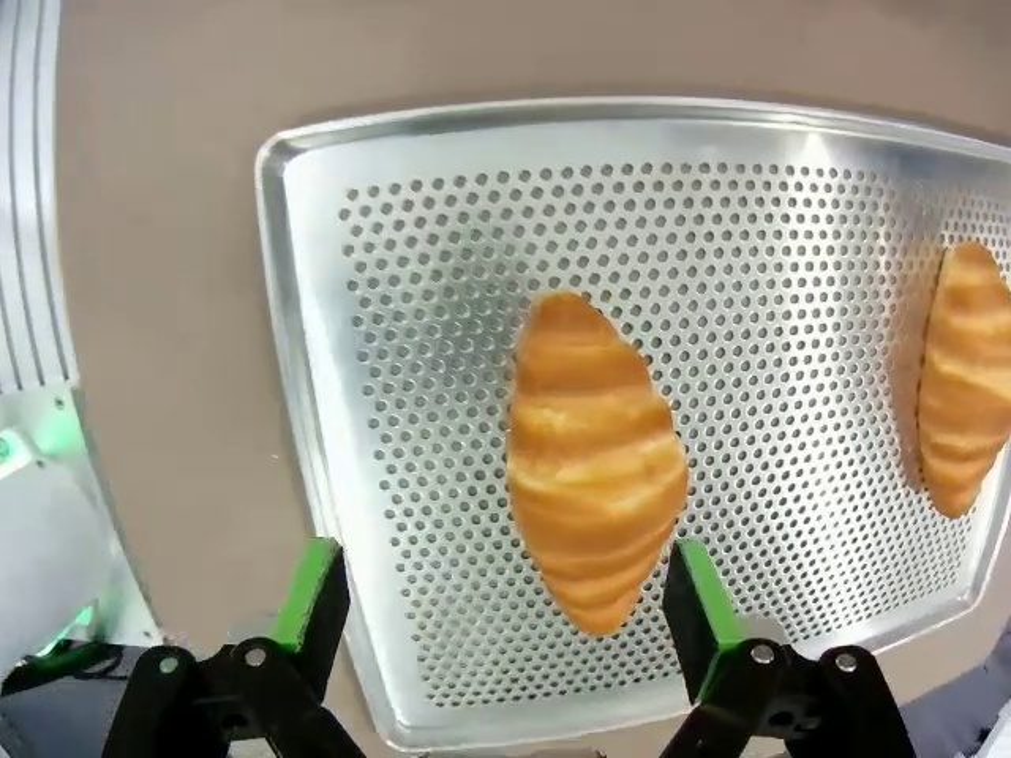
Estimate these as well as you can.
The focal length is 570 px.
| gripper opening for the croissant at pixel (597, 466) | 7 centimeters |
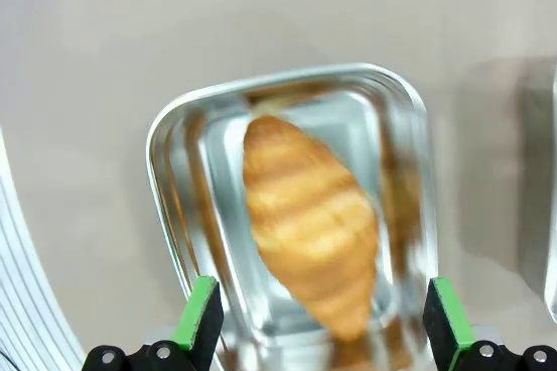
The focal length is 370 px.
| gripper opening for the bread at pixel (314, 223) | 6 centimeters |
